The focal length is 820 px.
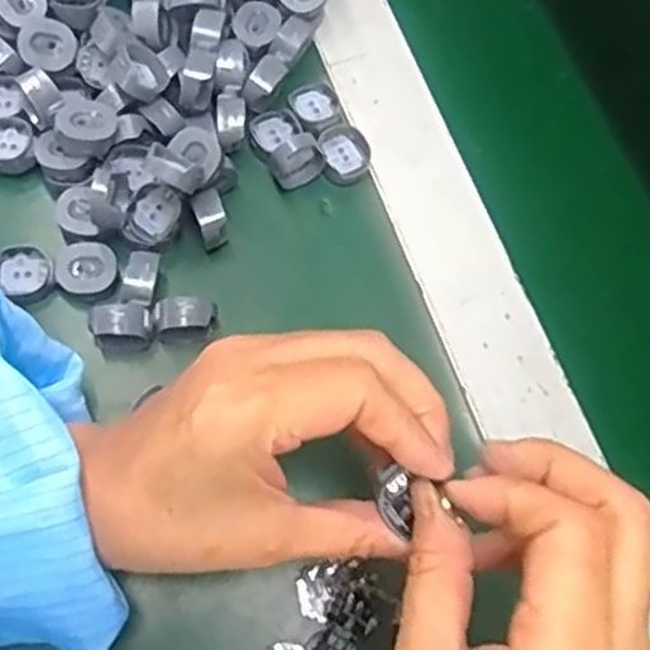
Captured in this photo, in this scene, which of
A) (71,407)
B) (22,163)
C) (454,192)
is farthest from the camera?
(454,192)

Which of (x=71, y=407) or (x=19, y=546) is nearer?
(x=19, y=546)

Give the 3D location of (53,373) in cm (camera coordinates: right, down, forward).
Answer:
(-11.2, 1.9, 33.5)

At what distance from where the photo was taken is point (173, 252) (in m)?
0.398

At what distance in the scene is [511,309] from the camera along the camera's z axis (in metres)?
0.412

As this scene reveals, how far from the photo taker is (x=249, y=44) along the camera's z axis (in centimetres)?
42.1

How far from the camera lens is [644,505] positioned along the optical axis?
27.1cm

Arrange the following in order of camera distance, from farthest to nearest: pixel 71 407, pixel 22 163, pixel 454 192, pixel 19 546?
pixel 454 192, pixel 22 163, pixel 71 407, pixel 19 546

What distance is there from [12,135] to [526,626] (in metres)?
0.310

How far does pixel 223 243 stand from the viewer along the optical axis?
39.9 centimetres

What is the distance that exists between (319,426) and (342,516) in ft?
0.138

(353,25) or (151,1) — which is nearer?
(151,1)

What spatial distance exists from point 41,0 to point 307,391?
266 mm

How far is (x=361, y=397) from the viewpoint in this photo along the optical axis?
264mm

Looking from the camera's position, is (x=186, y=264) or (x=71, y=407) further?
(x=186, y=264)

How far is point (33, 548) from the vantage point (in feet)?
0.877

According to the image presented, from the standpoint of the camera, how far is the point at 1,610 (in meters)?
0.274

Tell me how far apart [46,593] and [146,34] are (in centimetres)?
26.3

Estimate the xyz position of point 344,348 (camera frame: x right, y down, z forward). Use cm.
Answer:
(0.6, 0.7, 27.7)

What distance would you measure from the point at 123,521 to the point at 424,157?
0.248 metres

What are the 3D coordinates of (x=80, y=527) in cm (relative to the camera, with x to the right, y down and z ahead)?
(-8.0, 6.5, 27.0)

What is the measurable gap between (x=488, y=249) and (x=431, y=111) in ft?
0.269

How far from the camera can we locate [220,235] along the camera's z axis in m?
0.392
